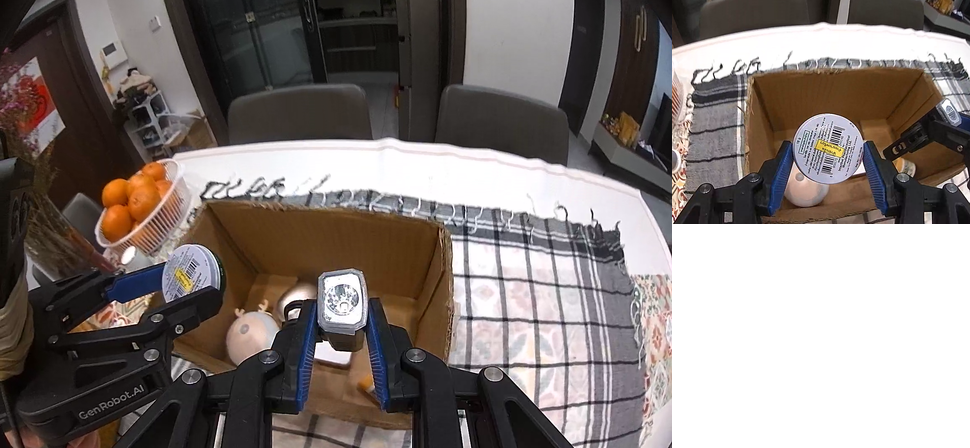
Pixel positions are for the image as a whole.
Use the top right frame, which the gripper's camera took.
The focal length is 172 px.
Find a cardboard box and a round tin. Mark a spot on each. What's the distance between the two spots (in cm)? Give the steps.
Cardboard box: at (830, 91), depth ≈ 21.8 cm
Round tin: at (827, 148), depth ≈ 11.0 cm
Gap across the image ≈ 4.4 cm
Depth gap = 21.8 − 11.0 = 10.8 cm
Straight-line distance = √(gap across the image² + depth gap²) = √(4.4² + 10.8²) = 11.7 cm
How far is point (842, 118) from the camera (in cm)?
11.7
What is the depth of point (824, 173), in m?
0.11
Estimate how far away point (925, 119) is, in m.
0.13
